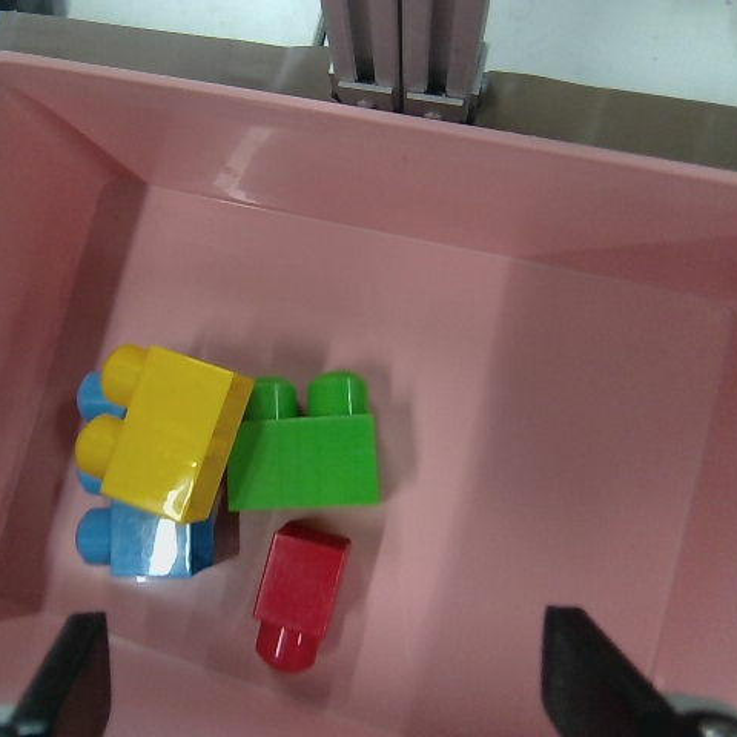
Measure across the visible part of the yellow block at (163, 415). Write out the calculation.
True size ≈ 6.2 cm
Edge pixels: (134, 505), (184, 355)
Apparent size = √((184 − 134)² + (505 − 355)²) = 158 px
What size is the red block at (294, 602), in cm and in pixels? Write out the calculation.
True size ≈ 6.0 cm
Edge pixels: (278, 669), (313, 531)
Apparent size = √((313 − 278)² + (669 − 531)²) = 142 px
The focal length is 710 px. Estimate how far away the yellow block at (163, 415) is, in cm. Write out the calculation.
Depth = focal length × true size / apparent size = 710 × 6.2 / 158 = 27.9 cm
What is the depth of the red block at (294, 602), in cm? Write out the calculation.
Depth = focal length × true size / apparent size = 710 × 6.0 / 142 = 30.0 cm
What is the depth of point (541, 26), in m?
0.404
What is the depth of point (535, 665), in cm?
30.5
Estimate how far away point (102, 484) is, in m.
0.307
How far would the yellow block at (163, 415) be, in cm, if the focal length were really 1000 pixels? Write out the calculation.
Depth = focal length × true size / apparent size = 1000 × 6.2 / 158 = 39.2 cm
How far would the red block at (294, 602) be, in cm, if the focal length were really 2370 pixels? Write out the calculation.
Depth = focal length × true size / apparent size = 2370 × 6.0 / 142 = 100.1 cm
